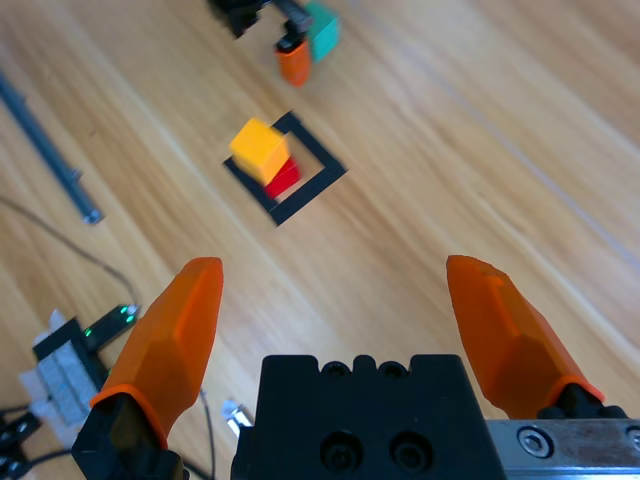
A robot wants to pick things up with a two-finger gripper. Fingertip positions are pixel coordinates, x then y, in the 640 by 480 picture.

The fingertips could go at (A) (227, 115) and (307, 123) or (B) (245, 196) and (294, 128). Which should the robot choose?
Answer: B

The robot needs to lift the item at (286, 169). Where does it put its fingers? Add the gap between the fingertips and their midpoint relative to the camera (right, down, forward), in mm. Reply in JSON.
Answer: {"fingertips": [[222, 154], [304, 157]], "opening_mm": 84, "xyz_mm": [-57, -93, 394]}

